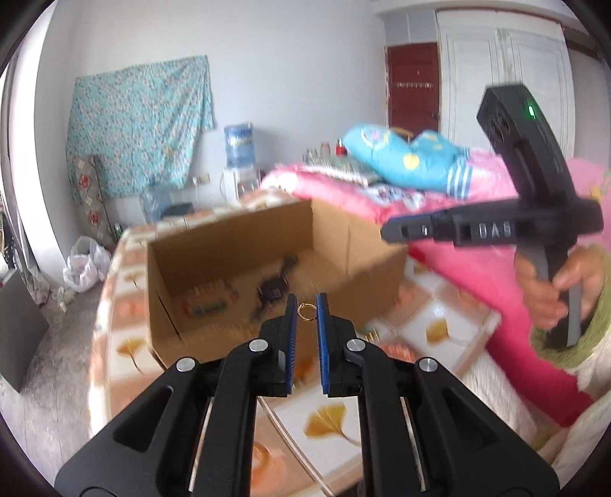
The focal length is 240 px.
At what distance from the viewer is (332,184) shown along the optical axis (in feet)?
2.428

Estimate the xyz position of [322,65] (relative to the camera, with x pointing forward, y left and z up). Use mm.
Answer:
(2020, -164, 1937)

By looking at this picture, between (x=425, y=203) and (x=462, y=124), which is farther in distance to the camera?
(x=462, y=124)

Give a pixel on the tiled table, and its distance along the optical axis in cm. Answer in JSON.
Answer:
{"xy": [439, 329], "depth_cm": 27.9}

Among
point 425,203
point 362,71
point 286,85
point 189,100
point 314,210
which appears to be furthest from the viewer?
point 362,71

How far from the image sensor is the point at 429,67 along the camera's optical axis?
6.449 ft

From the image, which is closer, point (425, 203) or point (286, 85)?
point (425, 203)

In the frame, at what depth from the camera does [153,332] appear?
0.155 meters

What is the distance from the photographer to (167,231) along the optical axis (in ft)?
1.898

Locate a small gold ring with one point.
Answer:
[306, 311]

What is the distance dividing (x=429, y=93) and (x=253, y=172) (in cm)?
231.6

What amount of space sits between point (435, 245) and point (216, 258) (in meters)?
0.414

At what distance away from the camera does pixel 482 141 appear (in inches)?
73.59

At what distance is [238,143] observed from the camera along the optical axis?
174.9 cm

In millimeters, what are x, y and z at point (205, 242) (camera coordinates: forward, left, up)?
(348, 161, 1)

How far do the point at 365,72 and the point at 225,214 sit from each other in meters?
2.842

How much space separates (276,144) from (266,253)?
1.988 meters

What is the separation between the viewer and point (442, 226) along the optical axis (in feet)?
0.445

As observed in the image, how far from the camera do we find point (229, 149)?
5.875 feet
